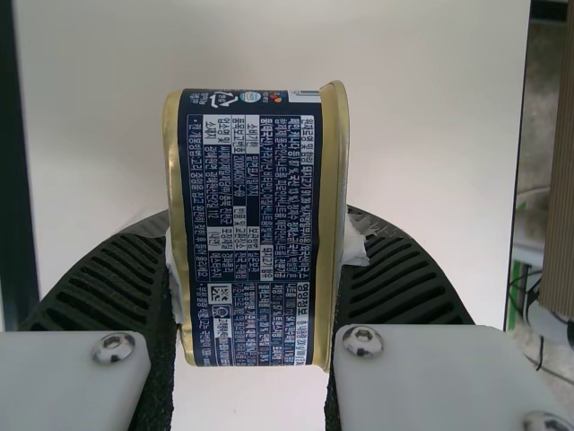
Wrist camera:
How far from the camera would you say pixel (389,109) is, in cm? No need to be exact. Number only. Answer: 21
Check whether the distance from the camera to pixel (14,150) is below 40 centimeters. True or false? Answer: True
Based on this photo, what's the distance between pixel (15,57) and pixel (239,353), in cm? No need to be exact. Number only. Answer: 19
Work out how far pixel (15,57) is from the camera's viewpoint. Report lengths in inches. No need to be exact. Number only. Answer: 7
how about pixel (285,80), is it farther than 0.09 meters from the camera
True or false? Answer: True
